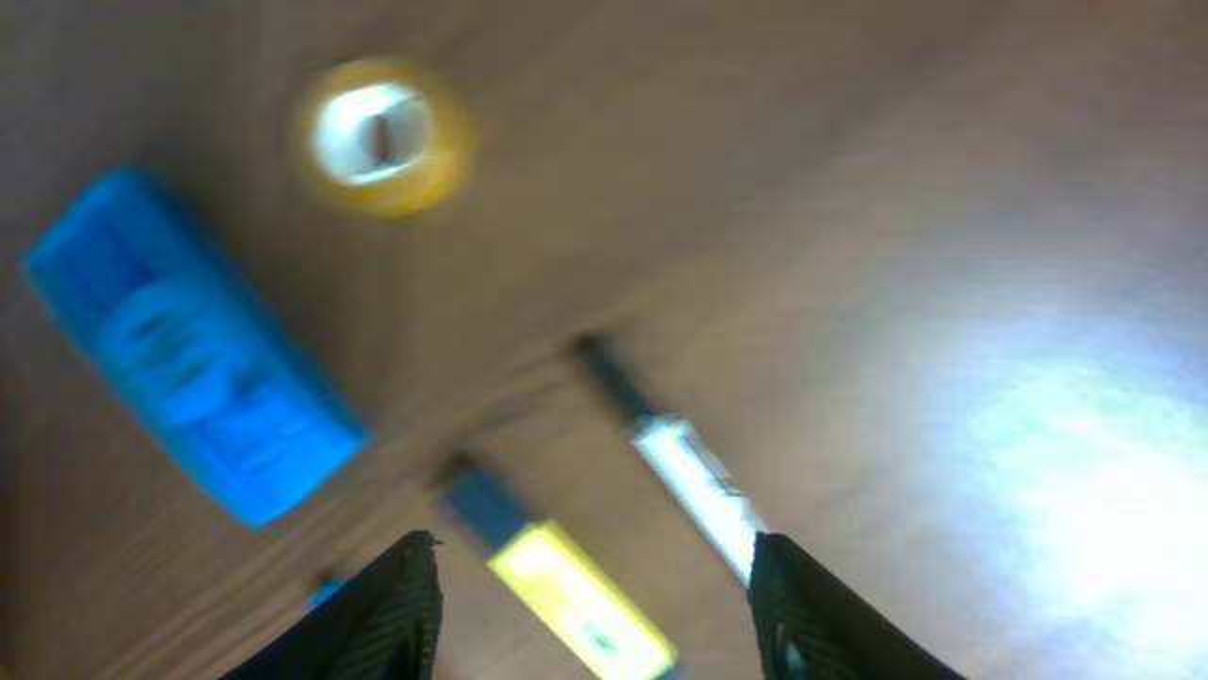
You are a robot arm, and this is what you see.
**How about the blue case, does it exceed 3.3 centimeters across?
A: No
B: Yes**
B: Yes

**gripper aperture needed for the tape roll?
A: 7.4 centimeters
B: 15.9 centimeters**
A: 7.4 centimeters

**Before I go further, how long is the blue case?
A: 14.7 centimeters
B: 7.3 centimeters**
A: 14.7 centimeters

